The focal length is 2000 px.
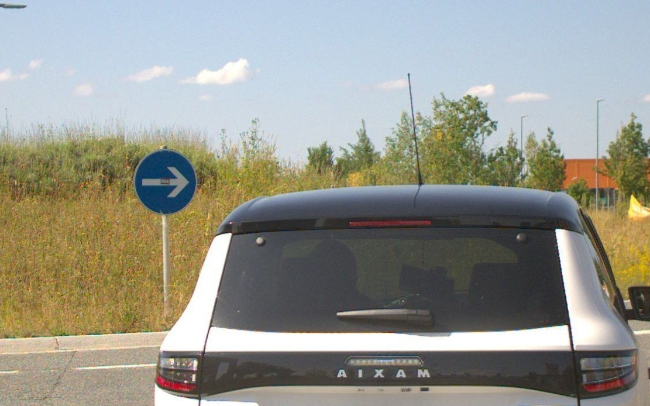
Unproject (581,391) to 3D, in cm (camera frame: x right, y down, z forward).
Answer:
(70, 51, 546)

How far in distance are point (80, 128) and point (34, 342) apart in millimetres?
9401

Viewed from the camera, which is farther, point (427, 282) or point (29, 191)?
point (29, 191)

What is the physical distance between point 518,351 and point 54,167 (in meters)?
19.3

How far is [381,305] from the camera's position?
18.0ft

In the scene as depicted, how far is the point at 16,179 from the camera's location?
23.7 m

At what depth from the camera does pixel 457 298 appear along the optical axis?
543cm

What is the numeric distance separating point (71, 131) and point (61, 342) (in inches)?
376

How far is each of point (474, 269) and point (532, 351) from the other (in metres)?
0.28

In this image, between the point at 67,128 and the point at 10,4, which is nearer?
the point at 67,128

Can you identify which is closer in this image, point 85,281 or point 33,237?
point 85,281

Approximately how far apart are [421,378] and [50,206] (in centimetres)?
1720

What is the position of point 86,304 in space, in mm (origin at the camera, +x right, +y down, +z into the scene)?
(-2057, 872, 17238)

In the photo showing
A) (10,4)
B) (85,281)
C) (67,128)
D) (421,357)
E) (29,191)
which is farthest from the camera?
(10,4)

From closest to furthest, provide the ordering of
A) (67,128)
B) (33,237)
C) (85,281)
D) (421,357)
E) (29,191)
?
1. (421,357)
2. (85,281)
3. (33,237)
4. (29,191)
5. (67,128)

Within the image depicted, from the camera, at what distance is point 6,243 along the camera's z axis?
19972 millimetres

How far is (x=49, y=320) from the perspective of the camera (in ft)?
57.7

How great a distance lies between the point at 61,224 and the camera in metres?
21.5

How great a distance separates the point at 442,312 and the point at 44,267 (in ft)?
48.2

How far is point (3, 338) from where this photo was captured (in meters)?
16.3

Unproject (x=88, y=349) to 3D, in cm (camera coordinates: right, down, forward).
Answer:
(-192, 118, 1621)

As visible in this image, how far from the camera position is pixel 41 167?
23873 mm

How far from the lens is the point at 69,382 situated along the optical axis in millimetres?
13909
